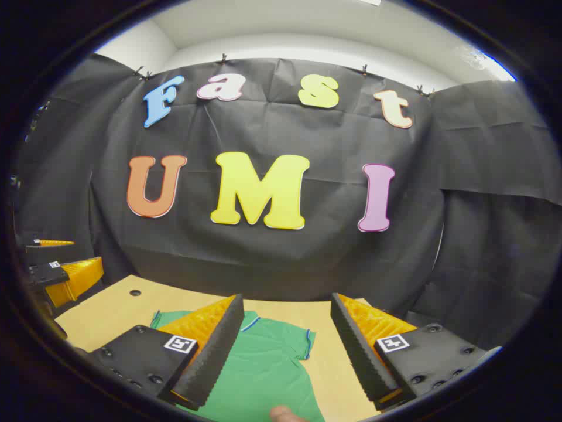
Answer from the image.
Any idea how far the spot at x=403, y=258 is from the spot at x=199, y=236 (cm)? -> Just about 88.7 cm.
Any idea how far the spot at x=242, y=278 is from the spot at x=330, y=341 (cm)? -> Just about 43.8 cm.
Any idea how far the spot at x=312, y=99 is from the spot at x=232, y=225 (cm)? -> Just about 76.0 cm.
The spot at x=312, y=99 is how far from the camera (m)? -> I'd say 0.758 m.
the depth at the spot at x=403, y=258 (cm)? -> It's roughly 70.0 cm from the lens.
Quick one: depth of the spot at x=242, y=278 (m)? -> It's about 0.702 m away.
